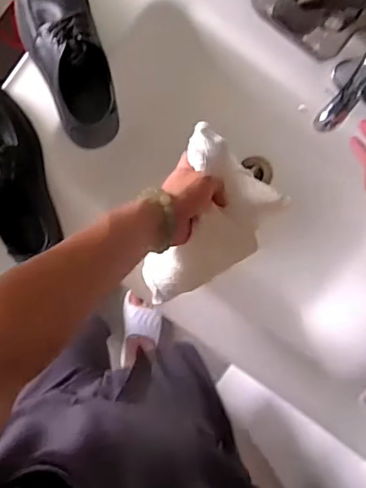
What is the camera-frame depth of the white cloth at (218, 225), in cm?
62.3
